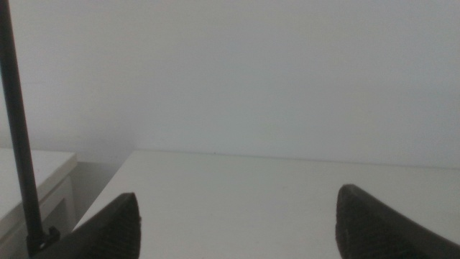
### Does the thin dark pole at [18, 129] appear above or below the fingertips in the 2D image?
Above.

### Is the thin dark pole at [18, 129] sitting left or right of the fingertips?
Left.

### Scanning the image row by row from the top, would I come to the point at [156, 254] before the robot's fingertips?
No.

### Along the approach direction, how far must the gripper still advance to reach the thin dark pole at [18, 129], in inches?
10.4 inches.

